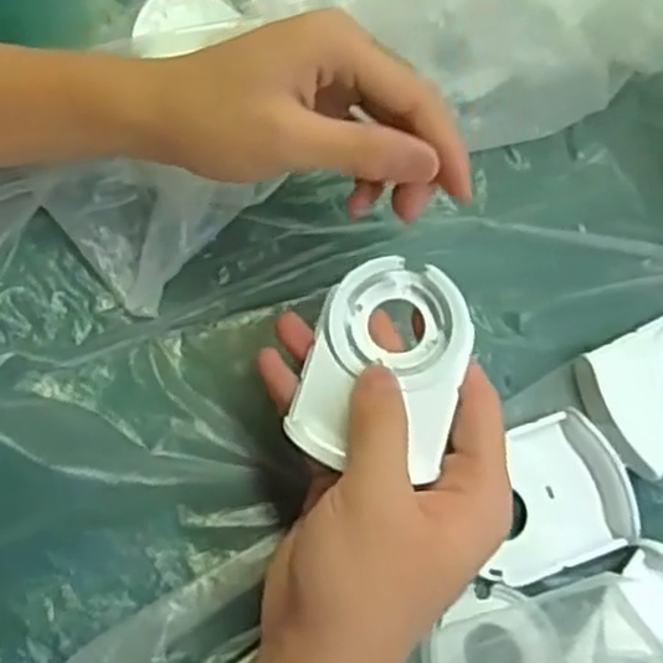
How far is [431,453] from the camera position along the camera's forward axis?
0.312 meters

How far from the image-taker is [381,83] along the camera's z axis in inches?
11.85

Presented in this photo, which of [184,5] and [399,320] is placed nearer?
[399,320]

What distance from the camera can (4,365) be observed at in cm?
32.5

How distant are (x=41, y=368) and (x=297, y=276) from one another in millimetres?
118

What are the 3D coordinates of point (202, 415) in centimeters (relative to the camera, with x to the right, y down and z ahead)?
(-5.6, 3.5, 35.0)

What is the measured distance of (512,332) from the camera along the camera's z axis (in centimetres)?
39.5

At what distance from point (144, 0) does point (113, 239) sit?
0.409ft

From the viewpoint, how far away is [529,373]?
1.278 ft

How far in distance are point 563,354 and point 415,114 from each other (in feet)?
0.483

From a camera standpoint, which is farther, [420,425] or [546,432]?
[546,432]

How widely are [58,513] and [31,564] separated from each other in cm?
2.3

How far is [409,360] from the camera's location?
1.052 feet

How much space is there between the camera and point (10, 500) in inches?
12.03

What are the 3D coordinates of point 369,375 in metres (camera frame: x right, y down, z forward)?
(0.013, 0.016, 0.312)

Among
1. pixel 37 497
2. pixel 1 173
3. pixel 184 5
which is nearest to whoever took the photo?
pixel 37 497

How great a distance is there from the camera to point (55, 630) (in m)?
0.313

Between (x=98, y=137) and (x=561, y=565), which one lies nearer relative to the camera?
(x=98, y=137)

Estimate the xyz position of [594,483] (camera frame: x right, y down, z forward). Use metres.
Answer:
(0.108, 0.063, 0.376)

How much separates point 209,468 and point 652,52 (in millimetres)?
296

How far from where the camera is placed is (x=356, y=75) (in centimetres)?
30.1

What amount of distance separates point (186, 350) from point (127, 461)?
0.188 feet

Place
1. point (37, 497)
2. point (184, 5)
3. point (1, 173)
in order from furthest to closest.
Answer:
point (184, 5), point (1, 173), point (37, 497)
